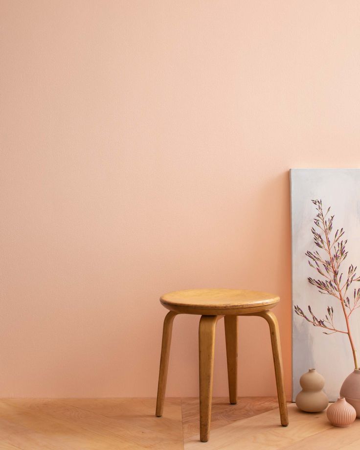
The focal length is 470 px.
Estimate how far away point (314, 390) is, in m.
1.752
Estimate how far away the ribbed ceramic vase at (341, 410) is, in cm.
161.8
